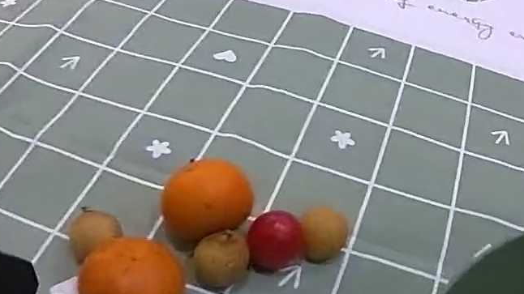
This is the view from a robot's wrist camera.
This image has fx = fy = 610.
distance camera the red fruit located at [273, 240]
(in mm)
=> approx. 280mm
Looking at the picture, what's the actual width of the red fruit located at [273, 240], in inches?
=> approx. 1in
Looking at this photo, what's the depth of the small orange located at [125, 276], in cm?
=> approx. 25cm
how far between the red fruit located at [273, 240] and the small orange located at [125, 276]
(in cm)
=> approx. 7cm
